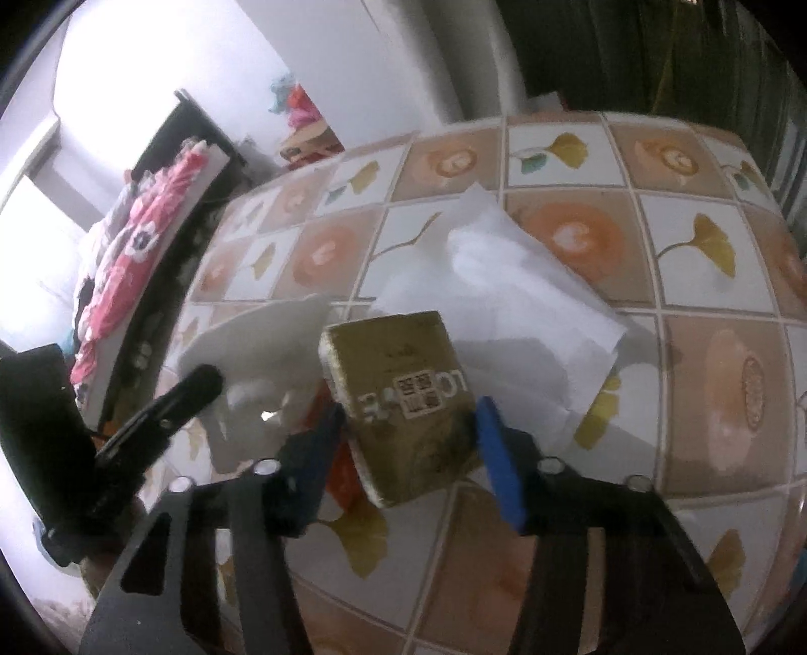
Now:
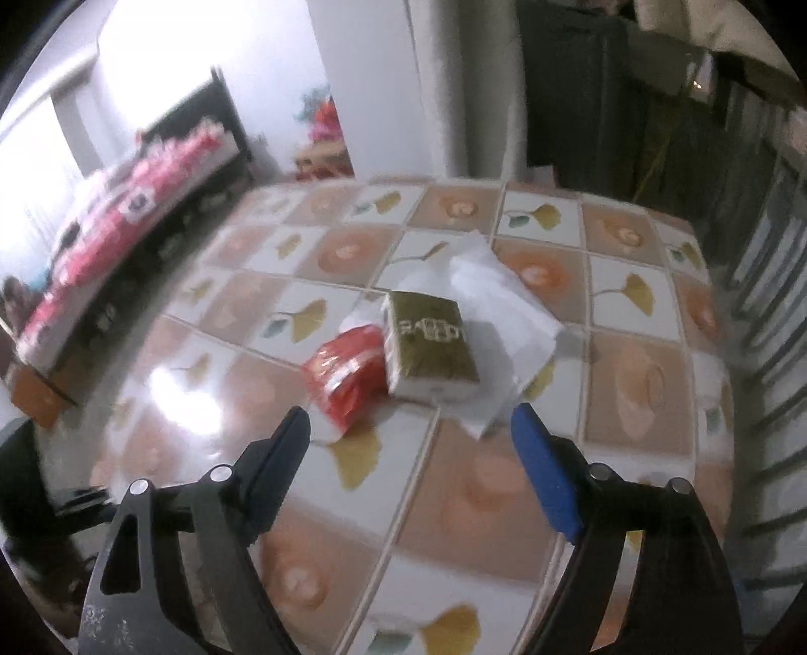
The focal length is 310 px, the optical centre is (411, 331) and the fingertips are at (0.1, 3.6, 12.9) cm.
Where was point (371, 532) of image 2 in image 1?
[392, 624]
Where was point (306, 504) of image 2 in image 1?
[323, 590]
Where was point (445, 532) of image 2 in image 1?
[475, 625]
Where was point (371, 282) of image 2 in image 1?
[354, 290]
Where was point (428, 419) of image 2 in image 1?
[445, 493]
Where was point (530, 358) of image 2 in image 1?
[583, 376]
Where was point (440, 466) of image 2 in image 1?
[466, 551]
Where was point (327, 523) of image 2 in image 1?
[346, 609]
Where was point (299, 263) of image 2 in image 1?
[275, 281]
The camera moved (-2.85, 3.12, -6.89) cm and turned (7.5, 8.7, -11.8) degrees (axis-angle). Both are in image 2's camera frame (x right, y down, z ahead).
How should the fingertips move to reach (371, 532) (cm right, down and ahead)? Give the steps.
Same point in image 1: (392, 624)
Lens distortion: too large to triangulate
Estimated depth ≈ 14.1 cm
Right of the camera ≈ -2.2 cm
Down from the camera ≈ 10.9 cm
From the fingertips = (right, down, depth) − fingertips = (-2.2, 10.9, 14.1) − (0.1, 3.6, 12.9) = (-2.3, 7.3, 1.2) cm
Is that point where the fingertips would close? no
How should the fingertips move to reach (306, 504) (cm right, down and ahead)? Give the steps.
Same point in image 1: (323, 590)
Lens distortion: too large to triangulate
Estimated depth ≈ 15.5 cm
Right of the camera ≈ -6.2 cm
Down from the camera ≈ 10.3 cm
From the fingertips = (right, down, depth) − fingertips = (-6.2, 10.3, 15.5) − (0.1, 3.6, 12.9) = (-6.3, 6.7, 2.6) cm
Is that point where the fingertips would close? no
